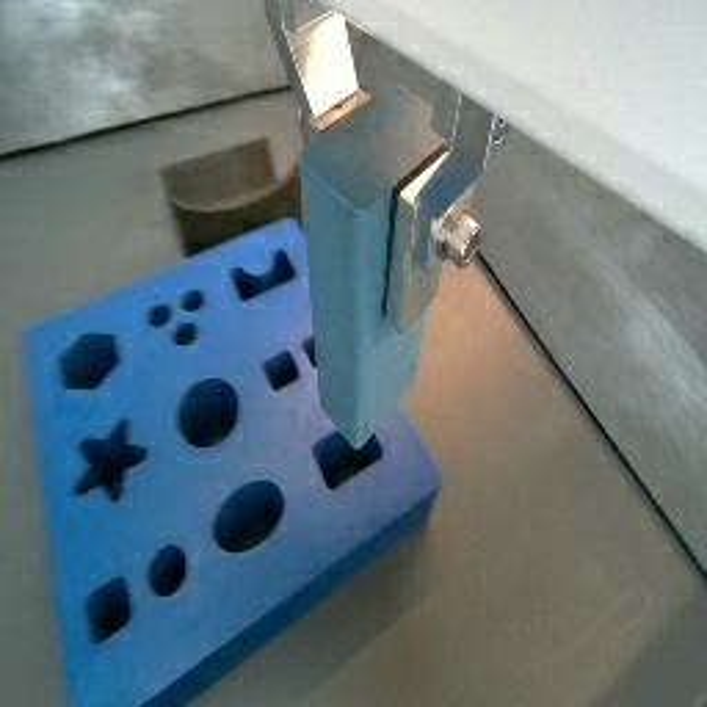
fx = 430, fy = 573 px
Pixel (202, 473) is 4.9cm above the table.
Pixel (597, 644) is 0.0cm above the table.
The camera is 30.8cm above the table.
